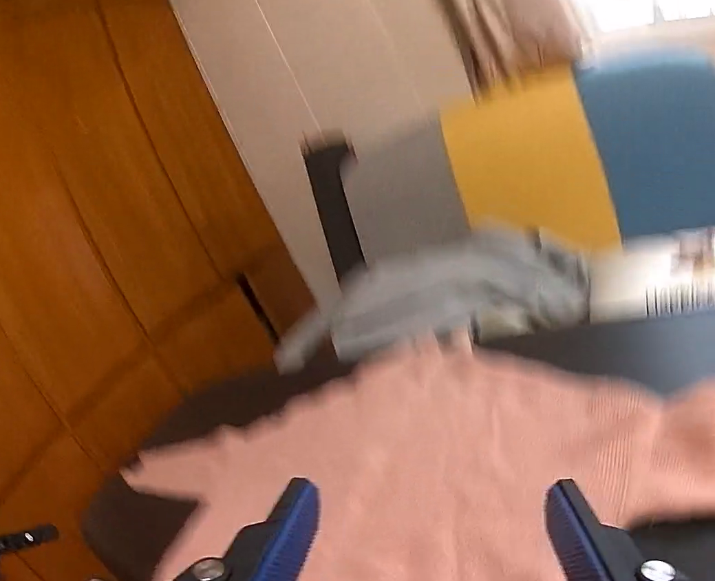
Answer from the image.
What's the straight distance from the white cushion near <707, 283> over to the point at <530, 438>? Round it.
21 in.

Which lies at a shorter distance from the camera: the point at <235, 174> or the point at <437, 385>?
The point at <437, 385>.

Is it the case that the white cushion near <707, 283> is closer to the camera than the point at <653, 364>? (yes/no)
No.

how far is the point at <437, 385> from the point at <154, 160> in real life
Round it.
54 in.

I need to know which of the point at <678, 328> and the point at <264, 511> is farther from the camera.
The point at <264, 511>.

Does the point at <530, 438> or the point at <154, 160> sit farther from the camera?
The point at <154, 160>.

